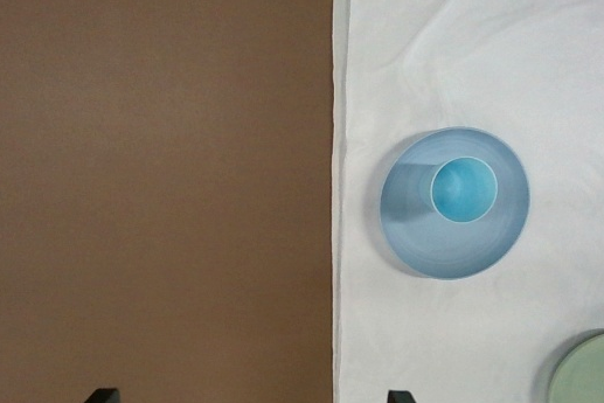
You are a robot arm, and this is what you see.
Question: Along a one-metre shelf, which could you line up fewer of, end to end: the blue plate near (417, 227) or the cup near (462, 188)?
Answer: The blue plate

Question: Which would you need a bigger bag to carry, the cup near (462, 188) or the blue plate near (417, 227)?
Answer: The blue plate

